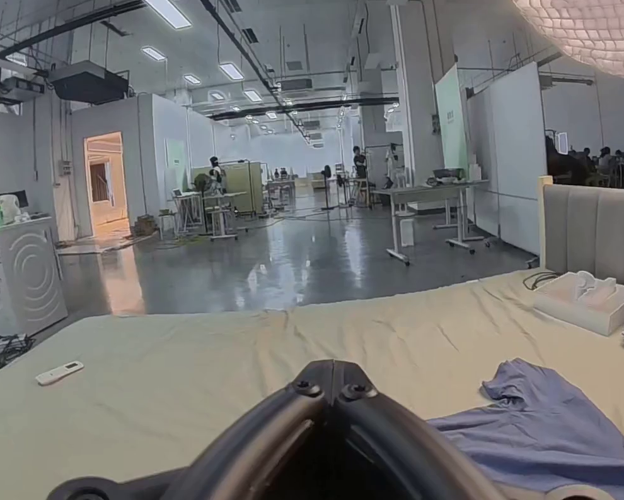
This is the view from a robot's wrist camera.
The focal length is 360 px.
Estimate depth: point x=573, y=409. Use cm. About 50.1 cm.
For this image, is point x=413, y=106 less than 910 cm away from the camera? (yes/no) Yes.
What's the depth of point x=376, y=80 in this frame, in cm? 702.0 cm from the camera.
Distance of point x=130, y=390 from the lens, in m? 0.796 m or so.
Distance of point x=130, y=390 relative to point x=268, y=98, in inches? 300.7 in or so.
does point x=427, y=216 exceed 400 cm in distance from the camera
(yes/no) Yes.
